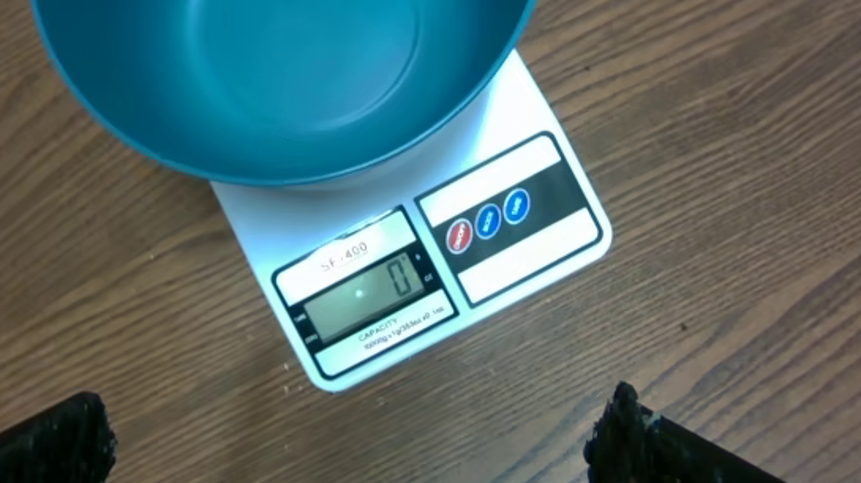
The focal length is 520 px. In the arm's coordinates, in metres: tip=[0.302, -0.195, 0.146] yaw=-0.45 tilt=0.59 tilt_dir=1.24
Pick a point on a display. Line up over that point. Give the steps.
Display: at (364, 299)
Spot straight below the gripper: (382, 355)
Error right in the picture ≈ -0.009 m
Error up in the picture ≈ 0.026 m
Picture right, in the arm's axes = (cos(yaw), sin(yaw)) = (cos(-0.45), sin(-0.45)) = (0.900, -0.435)
Picture up, in the arm's axes = (-sin(yaw), cos(yaw)) = (0.435, 0.900)
Move = error right * picture right + error up * picture up = -0.009 * (0.900, -0.435) + 0.026 * (0.435, 0.900) = (0.003, 0.027) m
New position = tip + move = (0.302, -0.195) + (0.003, 0.027) = (0.305, -0.168) m
Length of the move = sqrt(0.003^2 + 0.027^2) = 0.027 m
Lined up to begin with (within 0.02 m)? 0.027 >= 0.02, so no
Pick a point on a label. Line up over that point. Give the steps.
Label: at (346, 254)
Spot straight below the gripper: (382, 355)
Error right in the picture ≈ -0.016 m
Error up in the picture ≈ 0.045 m
Picture right, in the arm's axes = (cos(yaw), sin(yaw)) = (cos(-0.45), sin(-0.45)) = (0.900, -0.435)
Picture up, in the arm's axes = (-sin(yaw), cos(yaw)) = (0.435, 0.900)
Move = error right * picture right + error up * picture up = -0.016 * (0.900, -0.435) + 0.045 * (0.435, 0.900) = (0.005, 0.047) m
New position = tip + move = (0.302, -0.195) + (0.005, 0.047) = (0.307, -0.148) m
Length of the move = sqrt(0.005^2 + 0.047^2) = 0.047 m
Lined up to begin with (within 0.02 m)? 0.047 >= 0.02, so no
